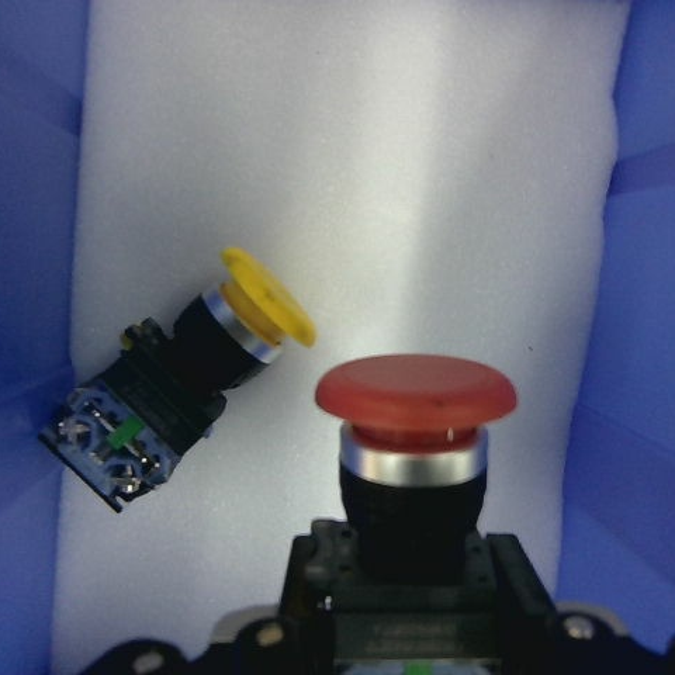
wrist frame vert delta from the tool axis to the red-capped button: Up: 0.05 m
